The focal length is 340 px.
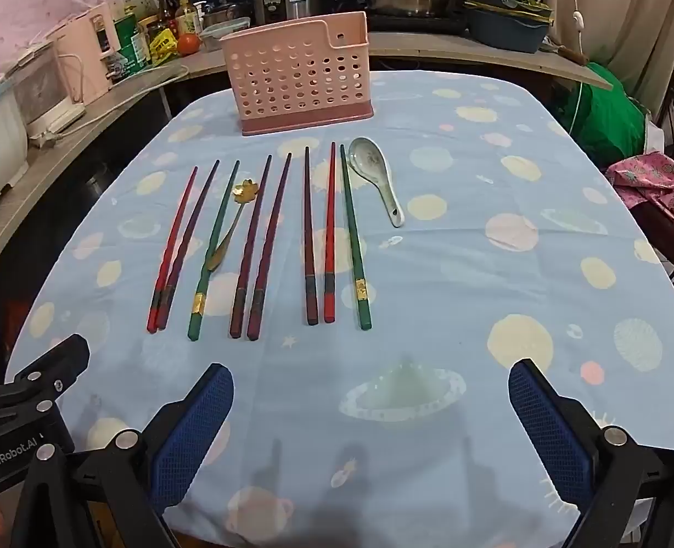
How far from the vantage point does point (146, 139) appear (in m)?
0.73

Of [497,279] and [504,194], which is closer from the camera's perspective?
[497,279]

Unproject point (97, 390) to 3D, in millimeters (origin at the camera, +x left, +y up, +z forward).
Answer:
(196, -92, 213)

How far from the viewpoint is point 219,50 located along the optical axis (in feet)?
2.57

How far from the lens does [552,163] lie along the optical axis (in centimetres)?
33.0

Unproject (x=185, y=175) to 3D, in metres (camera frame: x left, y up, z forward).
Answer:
(0.195, 0.123, 0.391)

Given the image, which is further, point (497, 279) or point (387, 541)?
point (497, 279)

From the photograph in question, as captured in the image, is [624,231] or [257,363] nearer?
[257,363]

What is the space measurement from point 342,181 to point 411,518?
296mm

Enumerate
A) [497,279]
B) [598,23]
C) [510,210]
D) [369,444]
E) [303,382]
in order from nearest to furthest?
[369,444] → [303,382] → [497,279] → [510,210] → [598,23]

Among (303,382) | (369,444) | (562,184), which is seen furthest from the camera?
(562,184)

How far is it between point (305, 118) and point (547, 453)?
1.467 ft

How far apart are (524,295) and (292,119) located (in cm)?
36.1

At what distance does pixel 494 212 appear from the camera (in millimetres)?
281

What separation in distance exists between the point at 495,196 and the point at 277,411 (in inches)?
10.45

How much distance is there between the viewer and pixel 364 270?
0.26 meters

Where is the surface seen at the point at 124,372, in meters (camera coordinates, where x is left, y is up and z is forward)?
(0.170, -0.076, 0.222)

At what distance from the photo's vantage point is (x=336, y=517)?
0.15m

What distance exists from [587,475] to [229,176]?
402 mm

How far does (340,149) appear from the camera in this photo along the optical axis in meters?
0.38

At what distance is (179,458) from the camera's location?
0.244 ft

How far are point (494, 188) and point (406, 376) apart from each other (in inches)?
8.34

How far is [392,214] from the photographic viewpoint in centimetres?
29.3
